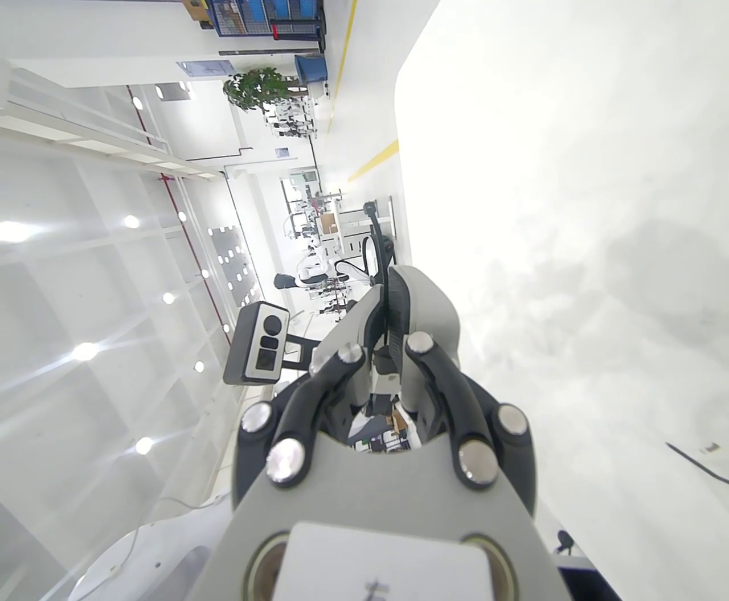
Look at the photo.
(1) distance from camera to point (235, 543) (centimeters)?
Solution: 5 centimeters
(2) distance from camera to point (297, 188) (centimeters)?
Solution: 636 centimeters
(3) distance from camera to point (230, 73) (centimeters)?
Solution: 416 centimeters
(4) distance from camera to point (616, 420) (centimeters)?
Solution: 20 centimeters
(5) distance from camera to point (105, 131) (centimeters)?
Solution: 422 centimeters
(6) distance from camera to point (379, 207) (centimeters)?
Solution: 328 centimeters
